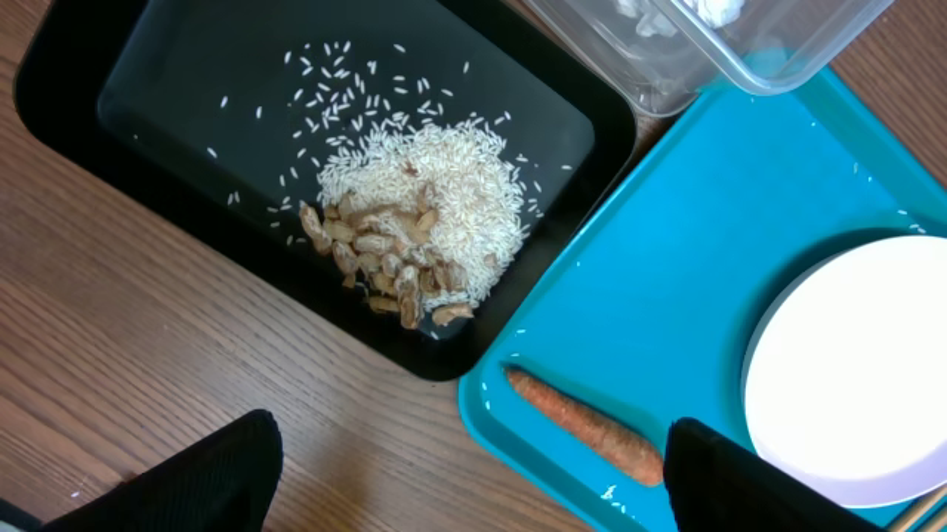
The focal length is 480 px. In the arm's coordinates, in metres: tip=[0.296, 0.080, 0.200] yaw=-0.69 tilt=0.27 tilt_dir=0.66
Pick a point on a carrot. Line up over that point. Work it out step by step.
Carrot: at (616, 444)
Where the gripper would land: (454, 260)
Gap right in the picture ≈ 0.102 m
Gap up in the picture ≈ -0.117 m
Picture right, in the arm's axes = (cos(yaw), sin(yaw)) = (cos(-0.69), sin(-0.69)) = (0.771, -0.637)
Picture up, in the arm's axes = (-sin(yaw), cos(yaw)) = (0.637, 0.771)
Move = gap right × picture right + gap up × picture up = 0.102 × (0.771, -0.637) + (-0.117) × (0.637, 0.771) = (0.004, -0.155) m
Goal = tip + move = (0.296, 0.080) + (0.004, -0.155) = (0.300, -0.075) m
Distance to move = √(0.004² + (-0.155)²) = 0.155 m
Lined up to begin with (within 0.02 m)? 0.155 ≥ 0.02, so no
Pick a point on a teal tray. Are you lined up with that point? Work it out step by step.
Teal tray: at (777, 182)
Where the gripper would land: (454, 260)
Gap right in the picture ≈ 0.200 m
Gap up in the picture ≈ 0.047 m
Picture right, in the arm's axes = (cos(yaw), sin(yaw)) = (cos(-0.69), sin(-0.69)) = (0.771, -0.637)
Picture up, in the arm's axes = (-sin(yaw), cos(yaw)) = (0.637, 0.771)
Move = gap right × picture right + gap up × picture up = 0.200 × (0.771, -0.637) + 0.047 × (0.637, 0.771) = (0.184, -0.091) m
Goal = tip + move = (0.296, 0.080) + (0.184, -0.091) = (0.480, -0.011) m
Distance to move = √(0.184² + (-0.091)²) = 0.205 m
Lined up (within 0.02 m)? 0.205 ≥ 0.02, so no
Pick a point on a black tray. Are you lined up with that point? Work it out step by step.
Black tray: at (123, 80)
Where the gripper would land: (454, 260)
Gap right in the picture ≈ -0.184 m
Gap up in the picture ≈ 0.101 m
Picture right, in the arm's axes = (cos(yaw), sin(yaw)) = (cos(-0.69), sin(-0.69)) = (0.771, -0.637)
Picture up, in the arm's axes = (-sin(yaw), cos(yaw)) = (0.637, 0.771)
Move = gap right × picture right + gap up × picture up = -0.184 × (0.771, -0.637) + 0.101 × (0.637, 0.771) = (-0.078, 0.195) m
Goal = tip + move = (0.296, 0.080) + (-0.078, 0.195) = (0.218, 0.275) m
Distance to move = √((-0.078)² + 0.195²) = 0.210 m
Lined up (within 0.02 m)? 0.210 ≥ 0.02, so no
